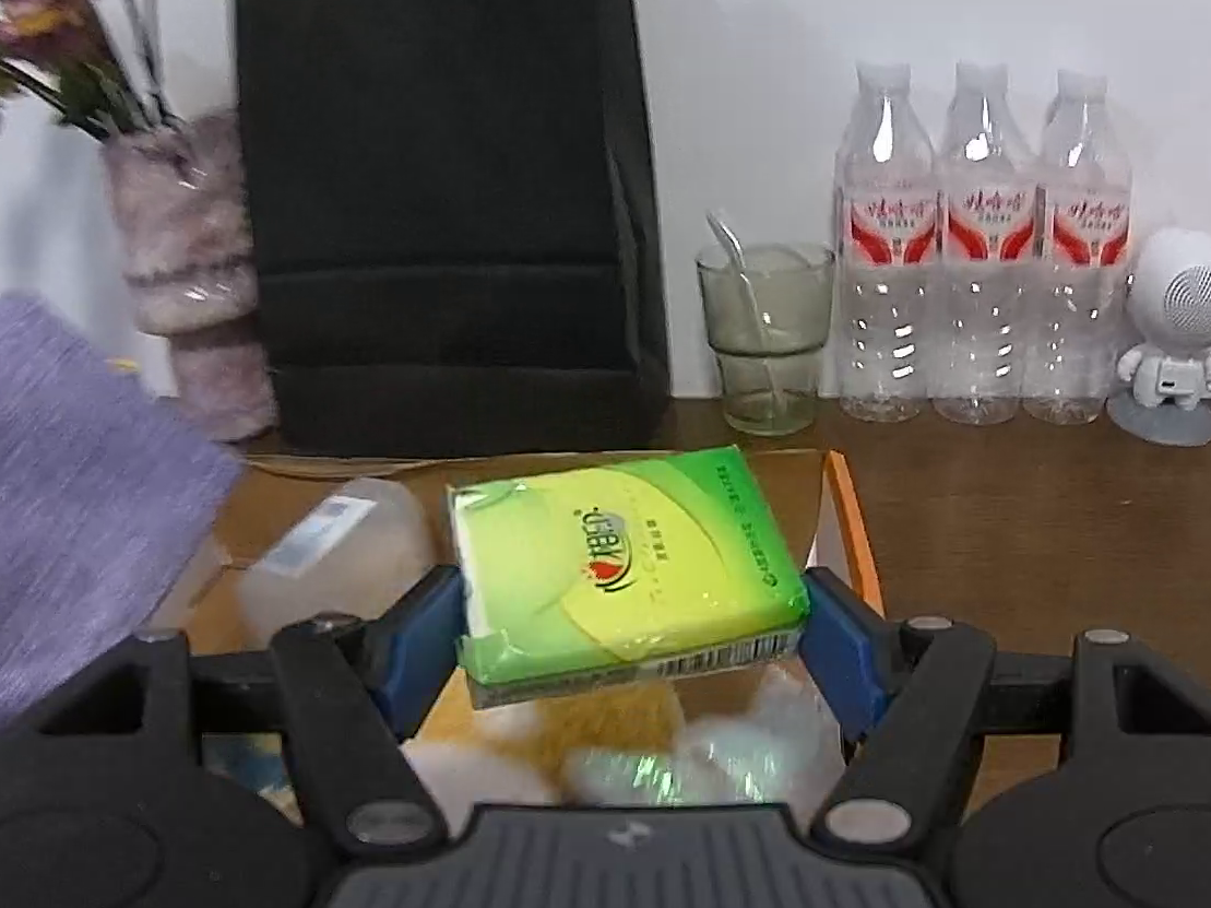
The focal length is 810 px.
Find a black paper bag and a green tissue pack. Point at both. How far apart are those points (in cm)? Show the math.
Black paper bag: pixel (446, 124), depth ≈ 42.6 cm
Green tissue pack: pixel (659, 567), depth ≈ 12.9 cm
Gap across the image ≈ 20.7 cm
Depth gap = 42.6 − 12.9 = 29.7 cm
Straight-line distance = √(gap across the image² + depth gap²) = √(20.7² + 29.7²) = 36.2 cm
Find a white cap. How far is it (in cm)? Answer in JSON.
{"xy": [1077, 89], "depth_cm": 40.9}
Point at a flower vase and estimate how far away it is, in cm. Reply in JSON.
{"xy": [173, 177], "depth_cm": 46.8}
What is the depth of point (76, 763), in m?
0.053
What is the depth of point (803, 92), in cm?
48.3
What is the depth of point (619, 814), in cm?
5.7
